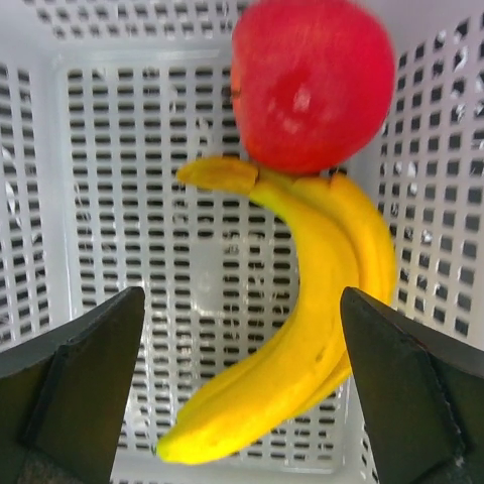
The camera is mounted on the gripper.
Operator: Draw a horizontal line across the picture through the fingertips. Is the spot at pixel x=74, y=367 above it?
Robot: No
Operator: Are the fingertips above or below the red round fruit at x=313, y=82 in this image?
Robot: Below
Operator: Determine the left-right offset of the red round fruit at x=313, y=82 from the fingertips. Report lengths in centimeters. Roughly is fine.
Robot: Right 3 centimeters
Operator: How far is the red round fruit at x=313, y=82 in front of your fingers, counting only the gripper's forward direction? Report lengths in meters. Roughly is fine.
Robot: 0.07 meters
